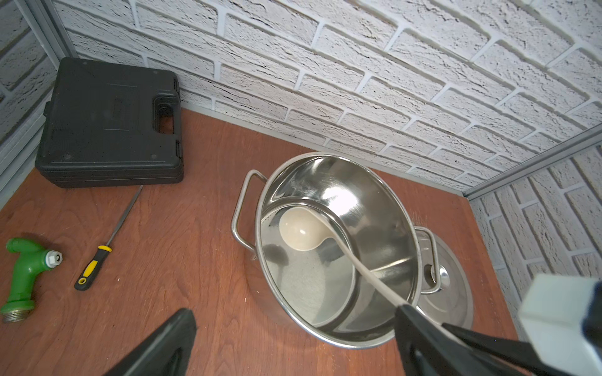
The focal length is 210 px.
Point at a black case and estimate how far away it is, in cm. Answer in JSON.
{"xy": [103, 145], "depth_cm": 34.1}
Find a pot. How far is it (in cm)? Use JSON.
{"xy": [310, 290], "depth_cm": 40.8}
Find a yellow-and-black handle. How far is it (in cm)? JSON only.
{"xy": [86, 278], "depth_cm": 30.6}
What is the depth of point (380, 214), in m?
0.39
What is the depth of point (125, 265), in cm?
33.8
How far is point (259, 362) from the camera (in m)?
0.34
